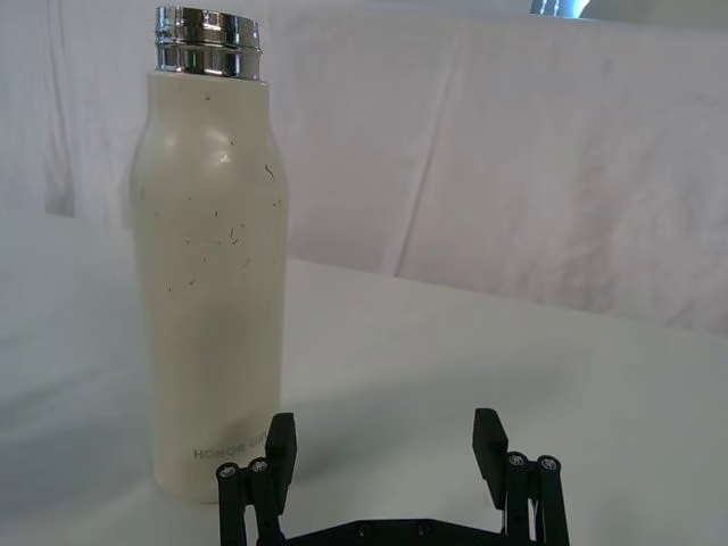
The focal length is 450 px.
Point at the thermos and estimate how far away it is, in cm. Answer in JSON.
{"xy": [211, 274], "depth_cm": 18.3}
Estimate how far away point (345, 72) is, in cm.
53.4
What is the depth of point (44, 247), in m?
0.520
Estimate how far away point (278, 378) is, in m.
0.230
